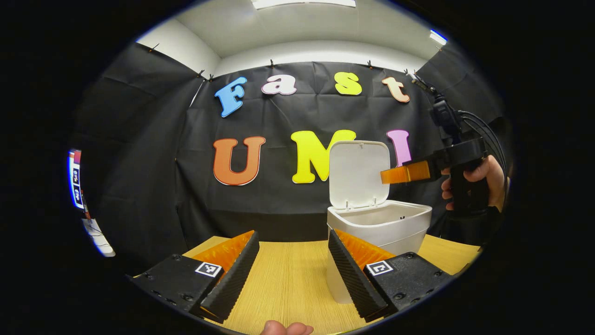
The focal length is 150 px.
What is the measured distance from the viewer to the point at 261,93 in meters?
0.763

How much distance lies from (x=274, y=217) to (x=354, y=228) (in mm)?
542

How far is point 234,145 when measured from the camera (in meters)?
0.735

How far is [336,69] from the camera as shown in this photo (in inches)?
30.20

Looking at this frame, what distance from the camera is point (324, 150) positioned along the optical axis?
2.380 ft

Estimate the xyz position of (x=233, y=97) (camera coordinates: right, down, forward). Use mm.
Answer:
(-381, -508, 757)

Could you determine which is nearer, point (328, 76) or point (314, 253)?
point (314, 253)

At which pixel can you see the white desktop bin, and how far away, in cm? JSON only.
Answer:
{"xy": [379, 227], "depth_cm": 18.0}

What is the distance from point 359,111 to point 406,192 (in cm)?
60.8

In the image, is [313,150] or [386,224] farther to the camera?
[313,150]

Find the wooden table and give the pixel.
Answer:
(288,284)

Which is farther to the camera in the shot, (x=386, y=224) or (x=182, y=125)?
(x=182, y=125)

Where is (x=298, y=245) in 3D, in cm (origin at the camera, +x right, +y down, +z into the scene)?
(1.5, 39.3, 60.3)

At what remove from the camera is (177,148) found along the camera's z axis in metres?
0.642

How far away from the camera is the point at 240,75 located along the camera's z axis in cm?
76.4

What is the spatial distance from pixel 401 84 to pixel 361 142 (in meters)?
0.962

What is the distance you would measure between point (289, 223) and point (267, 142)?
473mm

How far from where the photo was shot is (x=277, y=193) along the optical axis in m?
0.704

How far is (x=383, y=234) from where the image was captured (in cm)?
18.0
